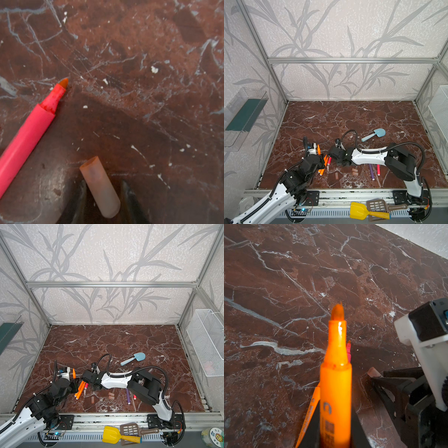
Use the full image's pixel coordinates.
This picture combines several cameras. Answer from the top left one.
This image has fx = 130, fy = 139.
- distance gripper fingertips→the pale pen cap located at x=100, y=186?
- 0.3 centimeters
